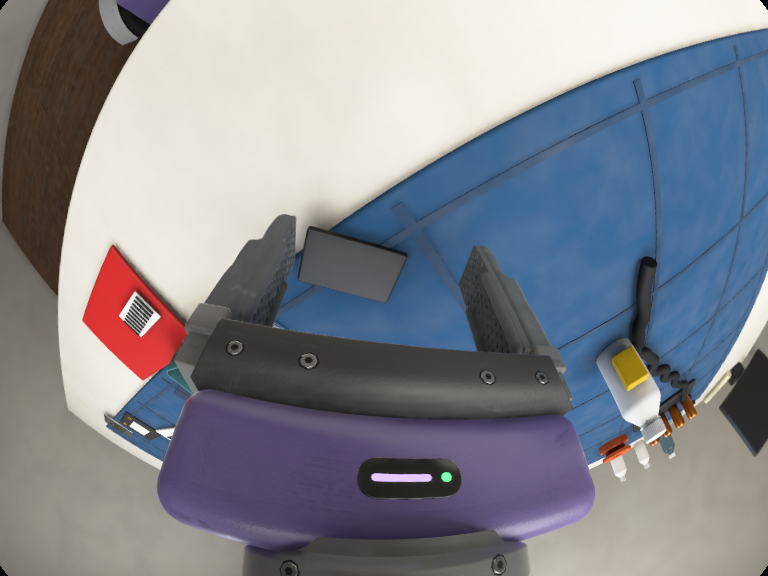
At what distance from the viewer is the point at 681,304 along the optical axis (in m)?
0.233

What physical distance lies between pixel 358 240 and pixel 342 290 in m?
0.042

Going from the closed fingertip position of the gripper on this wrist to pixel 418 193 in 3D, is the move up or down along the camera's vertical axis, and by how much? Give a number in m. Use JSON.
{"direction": "up", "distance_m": 0.038}

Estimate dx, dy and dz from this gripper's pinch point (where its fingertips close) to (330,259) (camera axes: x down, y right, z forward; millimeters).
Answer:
(0, -36, 38)

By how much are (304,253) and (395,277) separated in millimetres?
65

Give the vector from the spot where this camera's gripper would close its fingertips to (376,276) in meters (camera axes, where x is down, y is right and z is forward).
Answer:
(0.012, -0.005, 0.047)

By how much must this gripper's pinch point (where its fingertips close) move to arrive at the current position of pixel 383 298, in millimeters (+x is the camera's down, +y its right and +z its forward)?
(28, 0, 60)

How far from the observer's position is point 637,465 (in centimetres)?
109.1

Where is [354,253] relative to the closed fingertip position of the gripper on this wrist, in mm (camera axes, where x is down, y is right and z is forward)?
(-3, -19, 36)

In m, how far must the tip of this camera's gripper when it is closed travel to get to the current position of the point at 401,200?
0.041

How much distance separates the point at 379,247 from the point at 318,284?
5.3 centimetres

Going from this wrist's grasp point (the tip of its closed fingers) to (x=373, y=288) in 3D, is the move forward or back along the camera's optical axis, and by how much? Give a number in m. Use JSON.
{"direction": "forward", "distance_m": 0.054}

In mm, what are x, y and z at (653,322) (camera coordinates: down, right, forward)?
(45, 348, 250)

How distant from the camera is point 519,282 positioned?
0.211m

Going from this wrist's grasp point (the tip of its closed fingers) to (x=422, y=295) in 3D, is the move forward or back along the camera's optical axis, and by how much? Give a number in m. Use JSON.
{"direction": "forward", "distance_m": 0.066}

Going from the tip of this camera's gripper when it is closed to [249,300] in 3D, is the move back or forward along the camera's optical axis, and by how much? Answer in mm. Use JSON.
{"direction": "back", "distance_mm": 66}

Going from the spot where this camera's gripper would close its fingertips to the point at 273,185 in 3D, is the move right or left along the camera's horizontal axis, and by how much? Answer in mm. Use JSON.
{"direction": "left", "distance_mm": 72}

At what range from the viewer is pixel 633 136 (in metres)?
0.129

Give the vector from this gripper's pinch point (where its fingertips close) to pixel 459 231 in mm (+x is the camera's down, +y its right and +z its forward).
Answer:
(-18, 51, 32)

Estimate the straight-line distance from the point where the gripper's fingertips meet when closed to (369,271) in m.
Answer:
0.047
